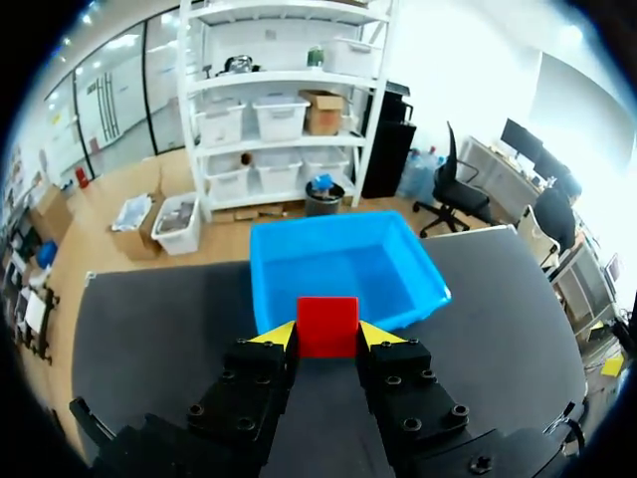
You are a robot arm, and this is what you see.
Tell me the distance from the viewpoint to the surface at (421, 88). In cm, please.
~136.1 centimeters
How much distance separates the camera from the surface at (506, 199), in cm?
~188.5 centimeters
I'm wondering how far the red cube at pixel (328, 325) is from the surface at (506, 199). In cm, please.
~292.1 centimeters
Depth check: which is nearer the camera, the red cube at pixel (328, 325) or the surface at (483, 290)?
The red cube at pixel (328, 325)
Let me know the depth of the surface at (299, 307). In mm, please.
~111 millimeters
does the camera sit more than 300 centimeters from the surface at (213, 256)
No
